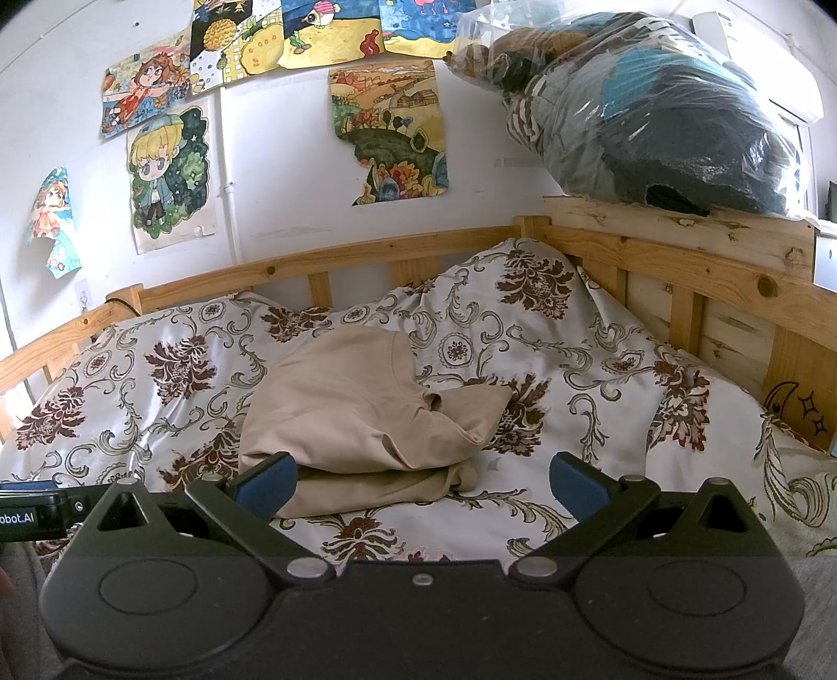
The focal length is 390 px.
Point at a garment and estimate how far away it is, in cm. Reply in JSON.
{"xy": [355, 414], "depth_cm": 39.7}
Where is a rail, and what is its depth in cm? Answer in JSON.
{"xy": [680, 261], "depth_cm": 44.9}
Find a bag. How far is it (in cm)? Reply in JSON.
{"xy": [653, 116], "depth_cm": 38.1}
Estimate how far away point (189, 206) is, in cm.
81.3
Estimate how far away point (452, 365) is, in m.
0.641
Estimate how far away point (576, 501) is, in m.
0.105
